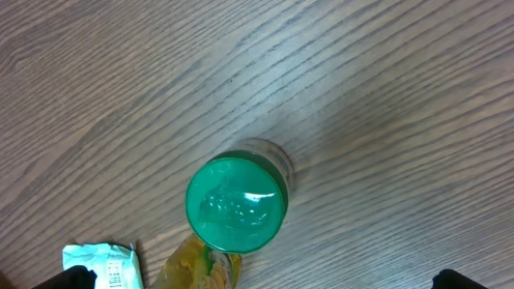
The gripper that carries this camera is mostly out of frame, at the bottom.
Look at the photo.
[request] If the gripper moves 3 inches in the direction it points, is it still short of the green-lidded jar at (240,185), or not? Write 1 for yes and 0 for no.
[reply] 1
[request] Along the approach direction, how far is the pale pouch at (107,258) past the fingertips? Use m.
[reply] About 0.173 meters.
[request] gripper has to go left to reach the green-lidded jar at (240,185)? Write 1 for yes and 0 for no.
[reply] 1
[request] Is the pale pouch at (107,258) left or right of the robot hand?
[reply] Left.
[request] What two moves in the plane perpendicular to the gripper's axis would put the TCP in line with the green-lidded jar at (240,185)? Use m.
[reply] 0.020 meters left, 0.029 meters down.
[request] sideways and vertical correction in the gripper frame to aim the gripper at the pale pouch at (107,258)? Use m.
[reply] 0.154 meters left, 0.140 meters down.
